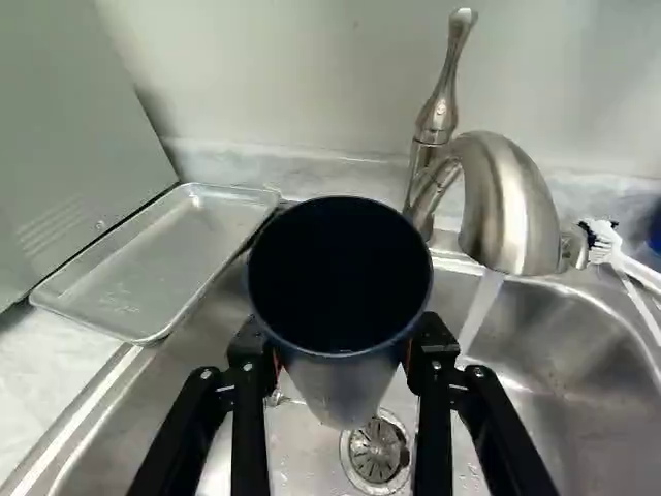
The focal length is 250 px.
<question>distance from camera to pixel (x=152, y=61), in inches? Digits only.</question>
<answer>16.5</answer>
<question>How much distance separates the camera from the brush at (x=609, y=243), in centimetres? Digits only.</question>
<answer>32.4</answer>
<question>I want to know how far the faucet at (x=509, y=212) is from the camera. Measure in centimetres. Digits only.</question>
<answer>13.1</answer>
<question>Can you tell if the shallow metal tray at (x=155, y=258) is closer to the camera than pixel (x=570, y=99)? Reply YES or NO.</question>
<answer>NO</answer>
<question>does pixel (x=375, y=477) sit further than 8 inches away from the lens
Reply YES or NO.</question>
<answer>YES</answer>
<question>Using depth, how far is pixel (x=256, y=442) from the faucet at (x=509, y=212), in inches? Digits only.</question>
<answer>6.2</answer>
